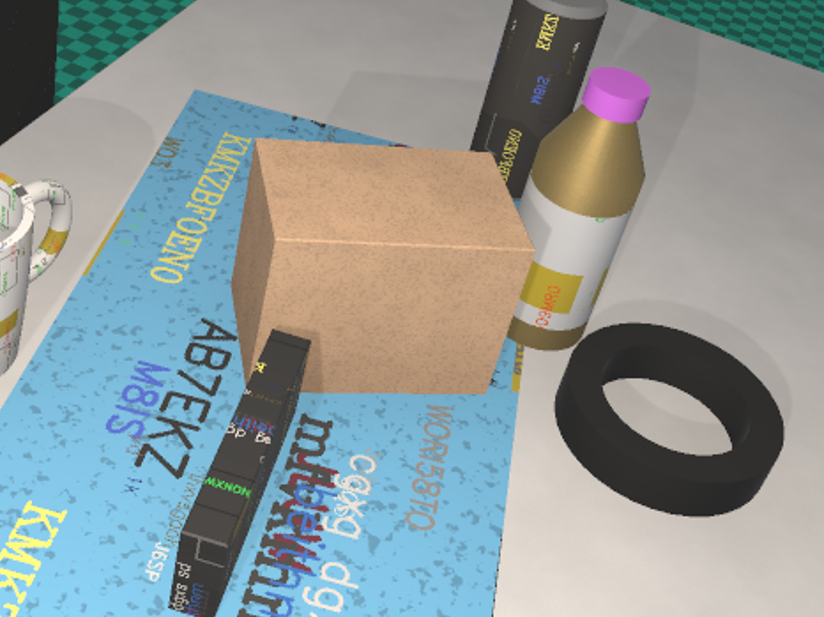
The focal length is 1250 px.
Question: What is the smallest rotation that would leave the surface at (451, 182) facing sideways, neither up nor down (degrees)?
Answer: 90

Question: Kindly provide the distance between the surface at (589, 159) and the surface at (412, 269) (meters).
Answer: 0.106

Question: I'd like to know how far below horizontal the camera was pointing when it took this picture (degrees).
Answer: 39

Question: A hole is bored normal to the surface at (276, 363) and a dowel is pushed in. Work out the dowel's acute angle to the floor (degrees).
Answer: 90

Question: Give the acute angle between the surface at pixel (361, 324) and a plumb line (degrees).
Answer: 0

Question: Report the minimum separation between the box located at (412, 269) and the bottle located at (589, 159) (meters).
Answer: 0.018

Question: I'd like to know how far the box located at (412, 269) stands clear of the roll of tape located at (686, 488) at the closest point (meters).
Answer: 0.036

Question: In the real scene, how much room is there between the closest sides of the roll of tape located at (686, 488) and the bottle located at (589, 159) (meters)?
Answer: 0.012

